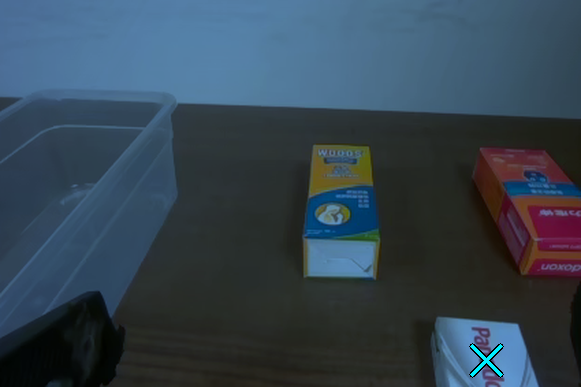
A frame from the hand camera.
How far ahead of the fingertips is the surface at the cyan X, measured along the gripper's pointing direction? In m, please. 0.108 m
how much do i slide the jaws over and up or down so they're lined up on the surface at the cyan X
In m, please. right 0.092 m, down 0.139 m
